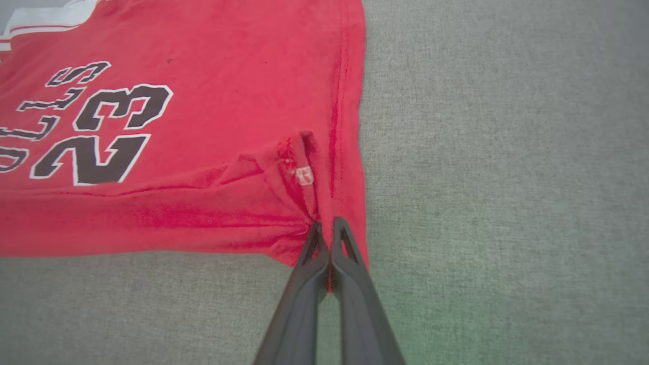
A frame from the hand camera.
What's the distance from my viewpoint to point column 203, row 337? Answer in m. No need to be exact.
0.13 m
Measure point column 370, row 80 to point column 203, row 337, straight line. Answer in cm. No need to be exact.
18 cm
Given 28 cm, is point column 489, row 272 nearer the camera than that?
yes
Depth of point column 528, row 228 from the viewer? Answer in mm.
118 mm
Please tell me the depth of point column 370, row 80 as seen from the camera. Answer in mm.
163 mm
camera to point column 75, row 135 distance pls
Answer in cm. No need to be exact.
19 cm
